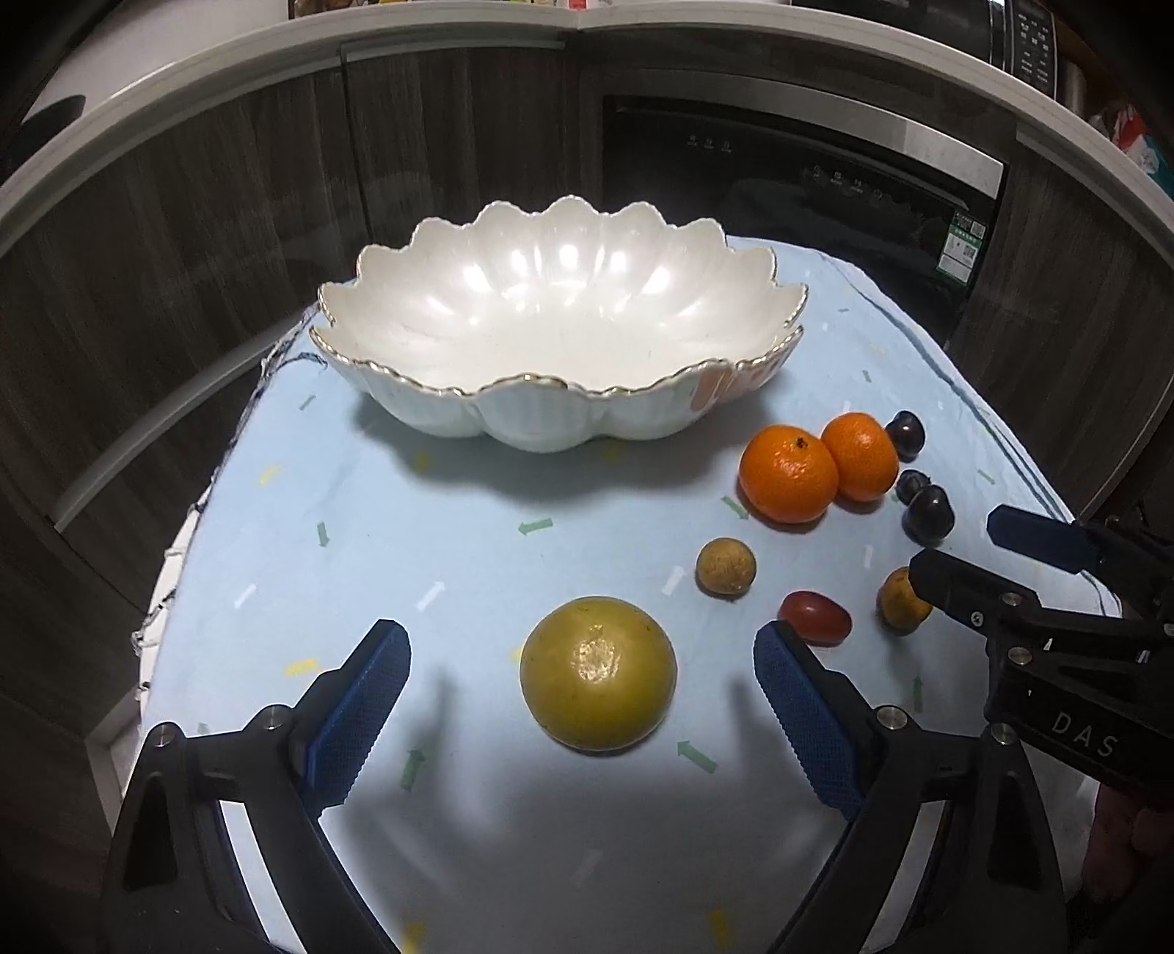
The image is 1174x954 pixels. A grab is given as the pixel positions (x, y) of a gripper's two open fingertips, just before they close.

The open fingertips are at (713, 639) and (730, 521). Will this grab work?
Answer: No

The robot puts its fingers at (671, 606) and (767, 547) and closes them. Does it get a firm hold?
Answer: Yes

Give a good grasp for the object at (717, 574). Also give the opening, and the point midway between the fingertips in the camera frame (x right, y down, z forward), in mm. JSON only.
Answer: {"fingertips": [[659, 595], [778, 556]], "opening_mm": 55, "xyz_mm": [57, 30, 169]}

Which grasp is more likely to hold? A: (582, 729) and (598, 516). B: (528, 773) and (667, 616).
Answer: B

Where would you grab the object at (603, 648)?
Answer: [[495, 677], [698, 694]]

